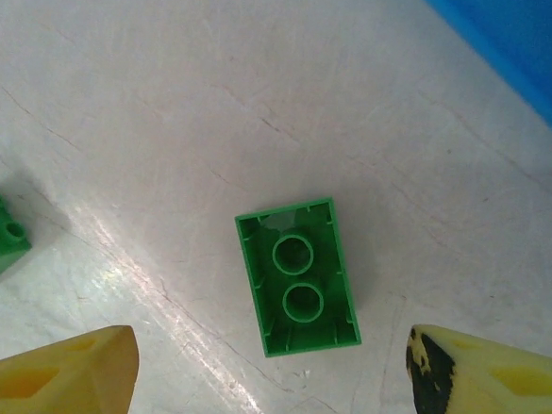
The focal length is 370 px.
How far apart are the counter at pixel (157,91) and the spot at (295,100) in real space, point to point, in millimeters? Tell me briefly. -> ~54 mm
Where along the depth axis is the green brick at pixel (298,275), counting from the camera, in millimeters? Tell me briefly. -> Close to 128 mm.
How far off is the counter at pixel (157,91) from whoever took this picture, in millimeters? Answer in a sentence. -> Its depth is about 142 mm.
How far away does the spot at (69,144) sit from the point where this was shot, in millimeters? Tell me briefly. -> Roughly 149 mm from the viewpoint.
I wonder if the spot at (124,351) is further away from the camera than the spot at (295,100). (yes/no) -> no
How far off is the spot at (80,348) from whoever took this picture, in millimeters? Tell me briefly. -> Around 77 mm.
